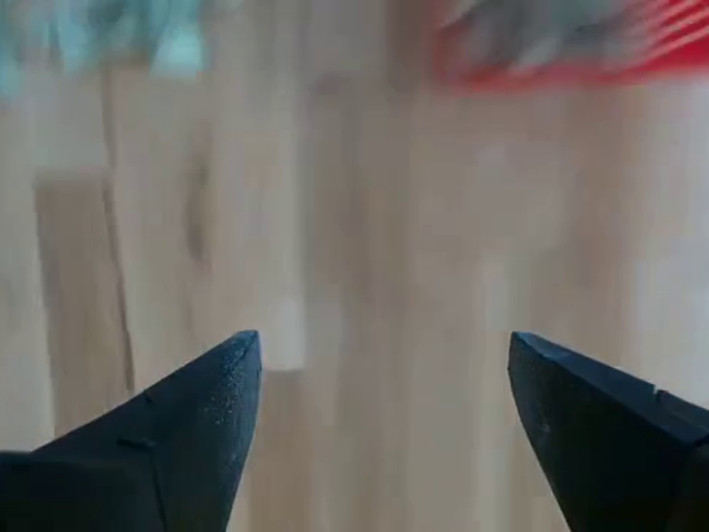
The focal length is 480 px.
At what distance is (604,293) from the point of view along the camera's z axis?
242 mm

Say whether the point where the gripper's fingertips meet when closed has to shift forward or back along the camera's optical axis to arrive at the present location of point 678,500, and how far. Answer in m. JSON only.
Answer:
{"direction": "back", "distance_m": 0.048}

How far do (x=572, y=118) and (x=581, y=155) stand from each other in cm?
1.8

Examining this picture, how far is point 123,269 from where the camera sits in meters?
0.237

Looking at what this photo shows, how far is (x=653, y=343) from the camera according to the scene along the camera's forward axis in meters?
0.244

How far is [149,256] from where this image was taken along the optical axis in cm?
23.7

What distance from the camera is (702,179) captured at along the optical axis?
23.7cm

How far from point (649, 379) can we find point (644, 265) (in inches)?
2.31

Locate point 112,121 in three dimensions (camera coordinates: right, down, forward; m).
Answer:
(-0.118, -0.070, 0.230)

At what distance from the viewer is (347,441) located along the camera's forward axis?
0.247 metres

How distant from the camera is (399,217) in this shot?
0.778 feet

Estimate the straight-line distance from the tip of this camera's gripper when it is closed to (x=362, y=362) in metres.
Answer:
0.137

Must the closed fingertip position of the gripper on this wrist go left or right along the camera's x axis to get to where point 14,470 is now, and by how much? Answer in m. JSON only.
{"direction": "left", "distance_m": 0.035}

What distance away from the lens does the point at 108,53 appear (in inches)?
8.95

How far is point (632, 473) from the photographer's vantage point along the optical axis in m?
0.069

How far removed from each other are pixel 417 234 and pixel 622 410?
17.2cm

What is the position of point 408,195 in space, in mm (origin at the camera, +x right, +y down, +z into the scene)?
(26, -34, 236)

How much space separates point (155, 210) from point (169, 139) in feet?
0.116

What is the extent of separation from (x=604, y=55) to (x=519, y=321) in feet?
0.443

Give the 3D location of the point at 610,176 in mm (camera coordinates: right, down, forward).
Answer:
(126, -44, 237)

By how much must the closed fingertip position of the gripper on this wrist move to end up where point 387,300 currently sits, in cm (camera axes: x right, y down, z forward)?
(0.8, -0.2, 13.1)

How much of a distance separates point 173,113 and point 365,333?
0.471 feet
